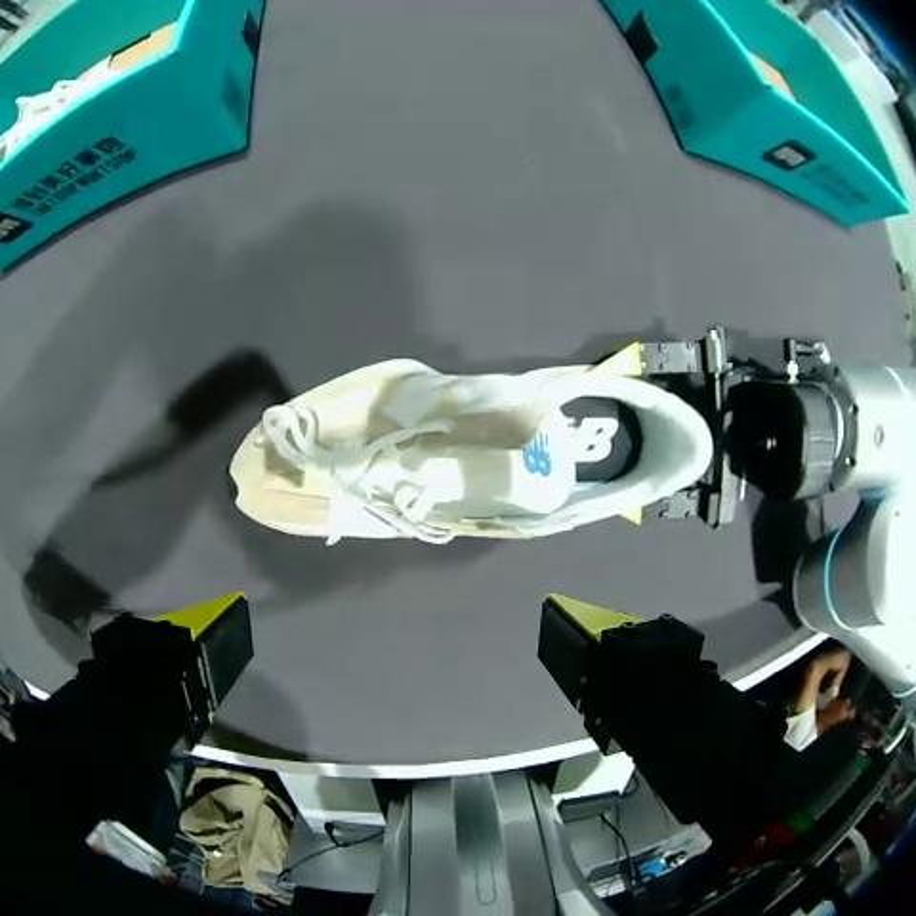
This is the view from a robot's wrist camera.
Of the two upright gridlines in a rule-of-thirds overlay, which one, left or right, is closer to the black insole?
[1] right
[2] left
[1]
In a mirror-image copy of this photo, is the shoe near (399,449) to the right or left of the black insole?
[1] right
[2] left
[1]
